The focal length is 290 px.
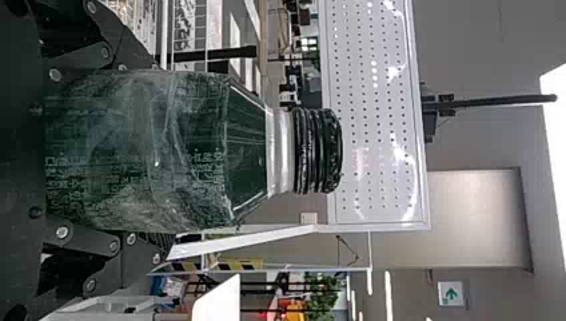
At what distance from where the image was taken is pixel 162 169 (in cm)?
8.8

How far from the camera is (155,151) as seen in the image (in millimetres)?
88

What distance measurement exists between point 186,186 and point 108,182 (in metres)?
0.024

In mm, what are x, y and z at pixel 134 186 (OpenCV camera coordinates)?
(-47, 8, 89)

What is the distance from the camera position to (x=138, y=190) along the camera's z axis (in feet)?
0.292

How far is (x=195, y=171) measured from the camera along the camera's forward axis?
0.291 ft

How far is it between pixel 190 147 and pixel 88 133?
0.105 ft

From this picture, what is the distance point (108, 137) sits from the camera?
0.089 meters

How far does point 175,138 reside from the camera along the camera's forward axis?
89 mm

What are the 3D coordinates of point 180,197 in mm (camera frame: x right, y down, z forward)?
(-33, 12, 91)

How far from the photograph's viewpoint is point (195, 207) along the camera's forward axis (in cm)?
9.3

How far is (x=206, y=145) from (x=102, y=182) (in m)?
0.034

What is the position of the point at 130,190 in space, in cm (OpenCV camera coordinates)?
(-4.8, 1.0, 8.9)

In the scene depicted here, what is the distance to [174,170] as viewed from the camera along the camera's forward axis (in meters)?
0.088

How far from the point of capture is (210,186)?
0.089m
